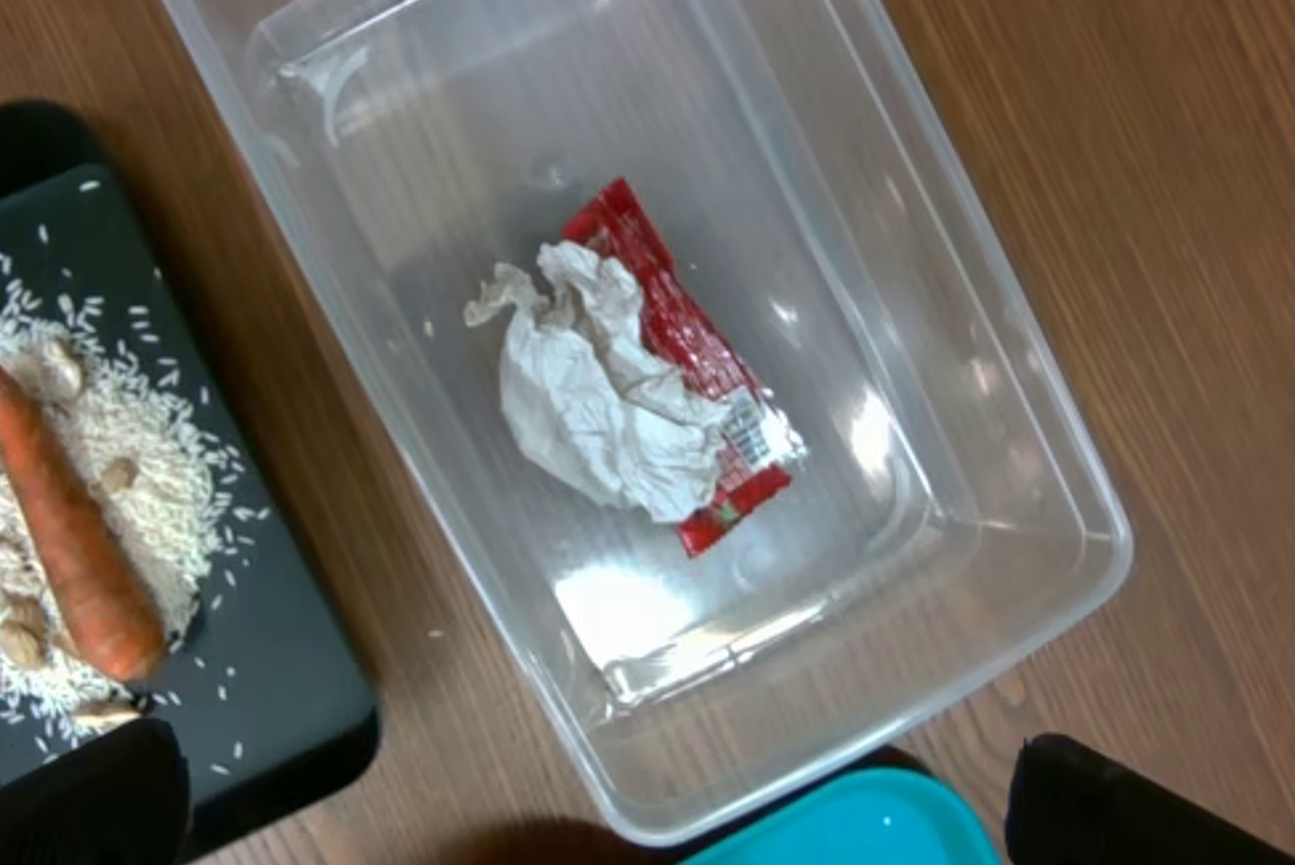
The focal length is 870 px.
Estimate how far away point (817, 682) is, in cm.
36.8
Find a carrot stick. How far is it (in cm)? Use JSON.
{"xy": [105, 602], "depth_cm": 31.5}
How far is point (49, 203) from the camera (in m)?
0.33
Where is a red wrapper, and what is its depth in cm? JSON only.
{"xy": [612, 230], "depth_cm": 30.3}
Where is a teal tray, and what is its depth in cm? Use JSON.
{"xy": [868, 863], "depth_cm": 37.0}
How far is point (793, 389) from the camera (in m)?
0.36
